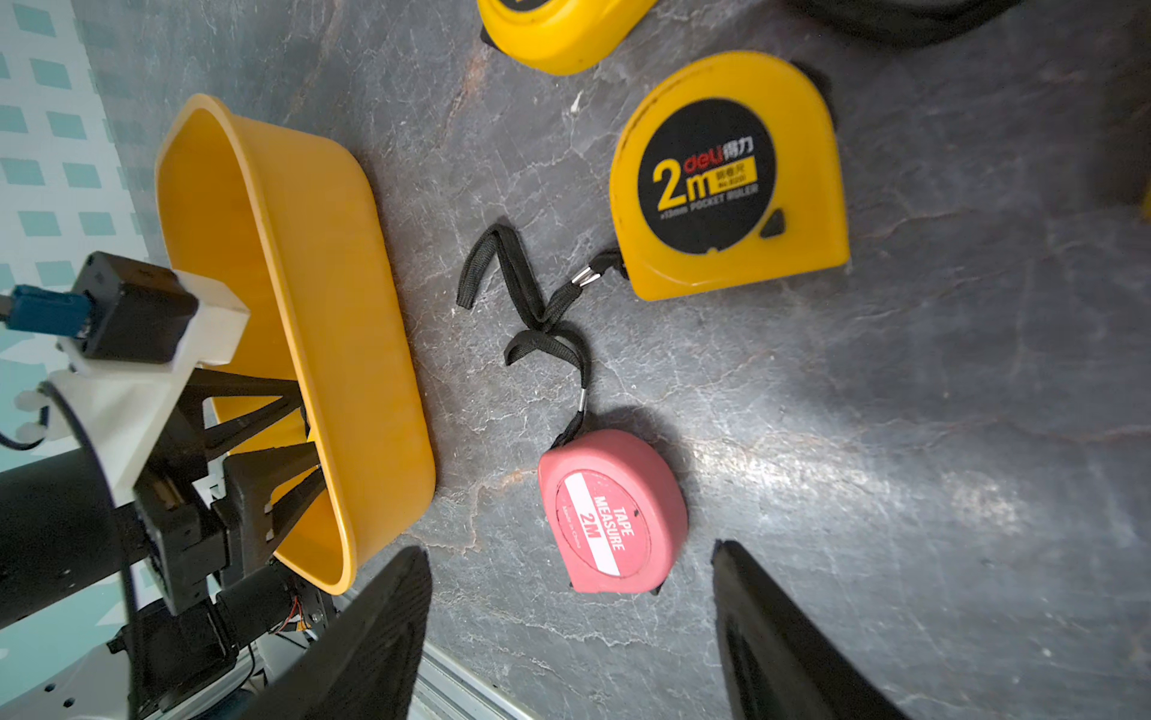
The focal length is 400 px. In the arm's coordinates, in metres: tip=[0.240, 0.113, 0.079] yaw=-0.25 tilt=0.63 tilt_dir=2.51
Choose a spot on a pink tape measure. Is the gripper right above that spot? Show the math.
Pink tape measure: at (613, 498)
Going straight down, the gripper lands at: (679, 448)
Error right in the image ≈ -0.017 m
Error up in the image ≈ -0.017 m
Image right, in the arm's axes = (cos(yaw), sin(yaw)) = (cos(-0.25), sin(-0.25)) = (0.969, -0.247)
Image up, in the arm's axes = (-sin(yaw), cos(yaw)) = (0.247, 0.969)
Move = error right * image right + error up * image up = -0.017 * (0.969, -0.247) + (-0.017) * (0.247, 0.969) = (-0.021, -0.012) m
Goal = tip + move = (0.240, 0.113) + (-0.021, -0.012) = (0.219, 0.101) m
Distance to move = sqrt((-0.021)^2 + (-0.012)^2) = 0.024 m
Lined up (within 0.02 m)? 0.024 >= 0.02, so no
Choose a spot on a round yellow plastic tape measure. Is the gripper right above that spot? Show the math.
Round yellow plastic tape measure: at (729, 211)
Going straight down, the gripper lands at: (679, 448)
Error right in the image ≈ 0.018 m
Error up in the image ≈ 0.079 m
Image right, in the arm's axes = (cos(yaw), sin(yaw)) = (cos(-0.25), sin(-0.25)) = (0.969, -0.247)
Image up, in the arm's axes = (-sin(yaw), cos(yaw)) = (0.247, 0.969)
Move = error right * image right + error up * image up = 0.018 * (0.969, -0.247) + 0.079 * (0.247, 0.969) = (0.037, 0.072) m
Goal = tip + move = (0.240, 0.113) + (0.037, 0.072) = (0.277, 0.185) m
Distance to move = sqrt(0.037^2 + 0.072^2) = 0.081 m
Lined up (within 0.02 m)? 0.081 >= 0.02, so no
